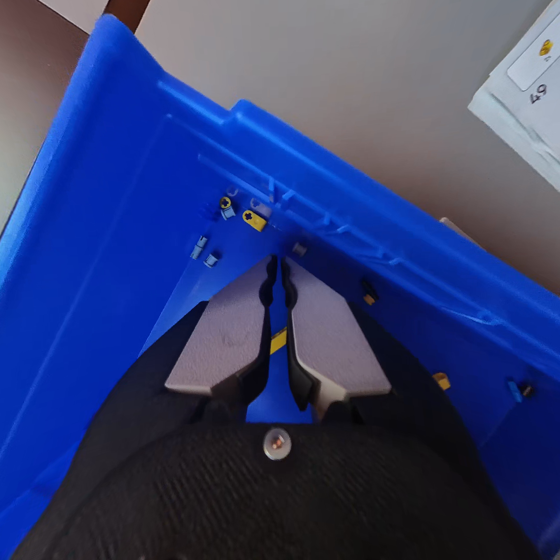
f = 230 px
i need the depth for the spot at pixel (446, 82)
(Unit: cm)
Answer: 14.8 cm
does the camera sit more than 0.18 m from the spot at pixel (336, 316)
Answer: Nope
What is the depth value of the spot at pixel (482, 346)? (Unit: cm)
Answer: 16.9 cm
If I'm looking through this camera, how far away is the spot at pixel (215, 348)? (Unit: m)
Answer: 0.076 m
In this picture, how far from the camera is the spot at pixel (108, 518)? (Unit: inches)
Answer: 1.6 in
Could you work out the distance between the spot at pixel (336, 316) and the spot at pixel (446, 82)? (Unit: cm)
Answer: 17.2 cm
